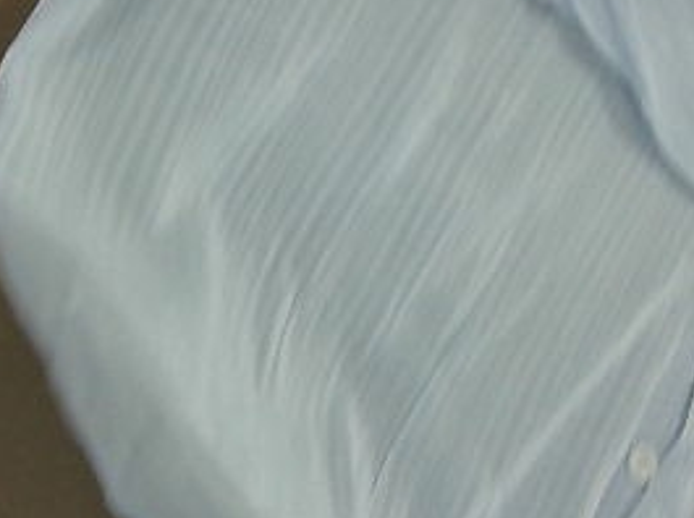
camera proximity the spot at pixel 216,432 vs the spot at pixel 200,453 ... the spot at pixel 200,453
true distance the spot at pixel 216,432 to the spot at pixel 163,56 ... 112 mm
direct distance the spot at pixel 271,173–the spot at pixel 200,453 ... 124 mm
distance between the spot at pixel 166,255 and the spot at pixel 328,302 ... 54 mm
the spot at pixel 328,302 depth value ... 379 mm
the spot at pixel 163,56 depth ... 357 mm
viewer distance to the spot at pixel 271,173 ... 371 mm
